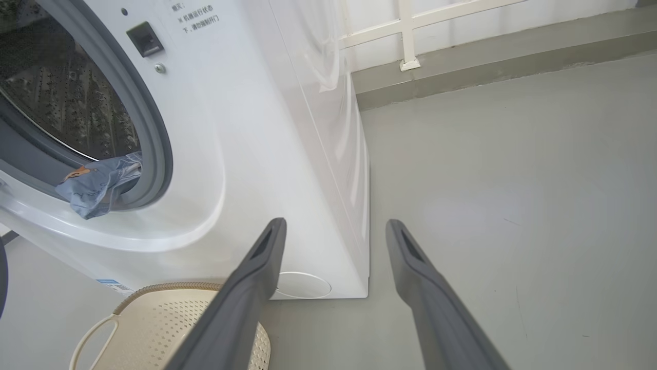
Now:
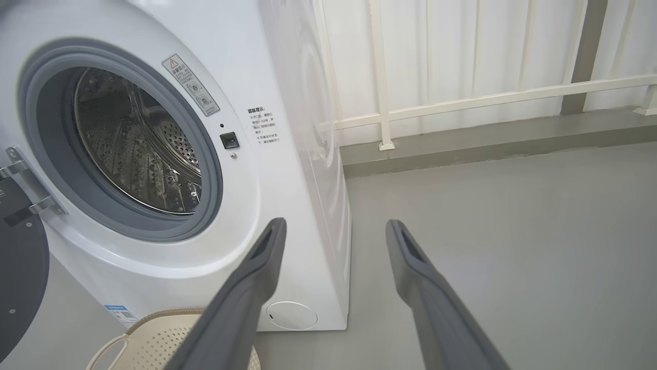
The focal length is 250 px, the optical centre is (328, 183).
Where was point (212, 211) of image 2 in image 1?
[164, 165]
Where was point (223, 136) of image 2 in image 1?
[132, 34]
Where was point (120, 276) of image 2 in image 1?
[93, 251]
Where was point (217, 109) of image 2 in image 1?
out of view
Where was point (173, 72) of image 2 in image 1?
out of view
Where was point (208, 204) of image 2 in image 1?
[153, 155]
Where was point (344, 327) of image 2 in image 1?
[364, 294]
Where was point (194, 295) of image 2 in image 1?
[185, 266]
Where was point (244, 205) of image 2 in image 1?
[204, 152]
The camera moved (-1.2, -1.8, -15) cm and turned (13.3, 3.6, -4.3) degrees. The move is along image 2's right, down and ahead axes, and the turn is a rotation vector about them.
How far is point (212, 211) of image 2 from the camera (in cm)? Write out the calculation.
Match in image 1: (164, 165)
Lens distortion: small
Without the rotation = (164, 165) rotated by (-13.3, -3.6, 4.3) degrees = (139, 210)
Shift in x = 139 - 212 = -73 px
Pixels from centre = 139 - 328 = -189 px
Depth = (focal length × move right - pixels from centre × move ahead) / shift = (250 × (-1.2) - (-189) × (-15)) / (-73) = (-300 - 2835) / (-73) = -3135 / (-73) = 42.9 cm
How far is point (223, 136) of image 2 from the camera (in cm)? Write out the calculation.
Match in image 1: (132, 34)
Lens distortion: too large to triangulate
Estimated depth ≈ 35.5 cm
